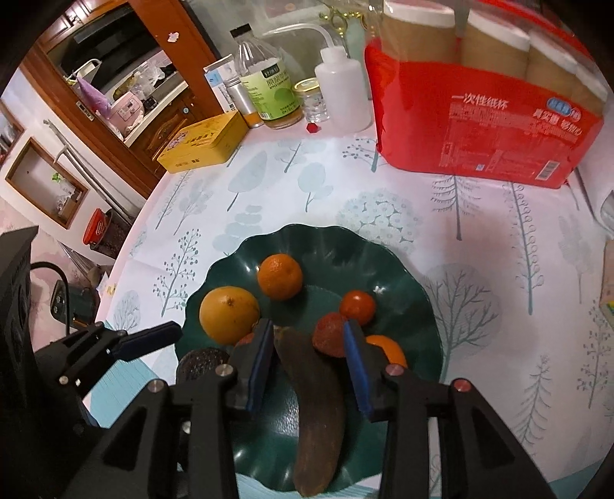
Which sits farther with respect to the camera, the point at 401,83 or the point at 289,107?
the point at 289,107

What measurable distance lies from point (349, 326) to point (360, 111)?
289 mm

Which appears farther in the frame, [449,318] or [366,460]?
[449,318]

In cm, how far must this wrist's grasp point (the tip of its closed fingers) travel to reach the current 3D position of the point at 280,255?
8.4

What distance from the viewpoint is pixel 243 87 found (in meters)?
0.28

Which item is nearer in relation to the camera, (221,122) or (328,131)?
(328,131)

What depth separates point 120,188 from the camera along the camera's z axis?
997mm

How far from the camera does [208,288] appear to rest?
8.85 inches

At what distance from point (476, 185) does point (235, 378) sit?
11.25 inches

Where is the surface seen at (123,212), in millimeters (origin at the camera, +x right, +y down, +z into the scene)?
(-1104, -310, 1057)

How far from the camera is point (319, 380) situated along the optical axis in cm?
14.7

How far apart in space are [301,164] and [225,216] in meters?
0.12

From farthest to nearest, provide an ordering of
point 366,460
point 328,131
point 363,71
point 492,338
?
point 328,131, point 363,71, point 492,338, point 366,460

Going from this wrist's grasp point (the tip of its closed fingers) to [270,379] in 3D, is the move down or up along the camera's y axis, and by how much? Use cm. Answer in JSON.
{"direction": "down", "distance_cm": 6.4}

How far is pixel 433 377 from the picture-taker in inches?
5.30

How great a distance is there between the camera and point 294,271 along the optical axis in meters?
0.20

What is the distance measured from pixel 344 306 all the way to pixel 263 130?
0.34m

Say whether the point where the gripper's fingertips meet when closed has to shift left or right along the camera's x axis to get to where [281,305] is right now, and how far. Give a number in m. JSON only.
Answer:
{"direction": "left", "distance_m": 0.026}

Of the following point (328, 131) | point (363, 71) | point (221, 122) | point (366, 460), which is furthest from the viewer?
point (221, 122)

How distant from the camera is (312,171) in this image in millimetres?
280

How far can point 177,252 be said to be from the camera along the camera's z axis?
296 mm

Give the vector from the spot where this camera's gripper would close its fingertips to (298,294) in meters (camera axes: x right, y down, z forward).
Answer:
(-0.010, -0.009, 0.083)

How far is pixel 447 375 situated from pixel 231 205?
0.31 meters

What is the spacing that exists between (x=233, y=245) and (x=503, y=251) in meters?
0.30

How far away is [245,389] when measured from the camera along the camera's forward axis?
0.07 metres

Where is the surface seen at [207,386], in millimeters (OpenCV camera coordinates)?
(-34, 41, 65)

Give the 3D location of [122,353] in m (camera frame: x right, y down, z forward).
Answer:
(-0.124, 0.060, 0.113)
